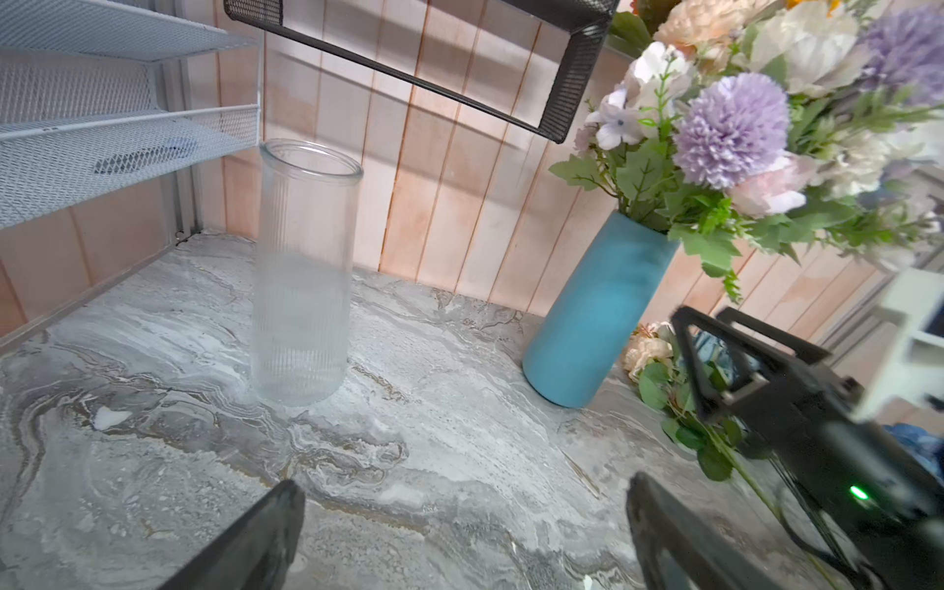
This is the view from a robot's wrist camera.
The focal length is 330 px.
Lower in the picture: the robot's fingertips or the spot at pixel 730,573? the spot at pixel 730,573
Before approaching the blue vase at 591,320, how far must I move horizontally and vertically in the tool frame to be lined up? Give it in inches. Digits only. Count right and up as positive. (5.6, -3.4)
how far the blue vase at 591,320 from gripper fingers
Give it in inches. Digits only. 11.8
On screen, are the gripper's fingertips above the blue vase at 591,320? no
